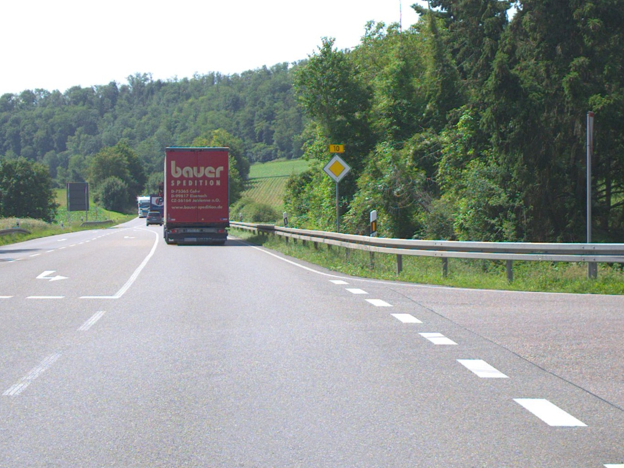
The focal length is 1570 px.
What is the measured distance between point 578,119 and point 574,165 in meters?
2.58

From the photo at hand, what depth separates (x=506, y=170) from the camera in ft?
139

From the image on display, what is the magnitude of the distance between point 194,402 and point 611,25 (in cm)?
3069

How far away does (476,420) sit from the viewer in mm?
10736

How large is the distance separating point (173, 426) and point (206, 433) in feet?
1.20

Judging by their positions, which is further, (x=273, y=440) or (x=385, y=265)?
(x=385, y=265)

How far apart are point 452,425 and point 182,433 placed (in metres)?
1.82

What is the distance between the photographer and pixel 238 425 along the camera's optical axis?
10385 mm

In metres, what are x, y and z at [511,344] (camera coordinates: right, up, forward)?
(2.08, -1.15, 16.51)

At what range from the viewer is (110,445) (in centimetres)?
952

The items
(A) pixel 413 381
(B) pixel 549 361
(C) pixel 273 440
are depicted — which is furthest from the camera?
(B) pixel 549 361

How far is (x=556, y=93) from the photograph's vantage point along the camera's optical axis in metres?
40.9

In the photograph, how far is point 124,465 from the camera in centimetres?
884

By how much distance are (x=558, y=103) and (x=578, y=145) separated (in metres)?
1.54

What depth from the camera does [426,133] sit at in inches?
2617

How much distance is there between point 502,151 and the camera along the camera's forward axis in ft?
146

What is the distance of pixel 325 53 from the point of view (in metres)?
68.5

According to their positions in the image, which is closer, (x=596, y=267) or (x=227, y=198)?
(x=596, y=267)

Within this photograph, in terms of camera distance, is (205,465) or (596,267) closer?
(205,465)

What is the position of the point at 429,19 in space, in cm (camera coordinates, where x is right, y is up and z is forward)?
(592, 1073, 7912)

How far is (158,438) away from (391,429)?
1.53m

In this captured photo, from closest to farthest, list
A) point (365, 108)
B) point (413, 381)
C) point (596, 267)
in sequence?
1. point (413, 381)
2. point (596, 267)
3. point (365, 108)

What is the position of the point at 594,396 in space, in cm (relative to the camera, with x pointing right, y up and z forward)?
(218, -125, 1219)
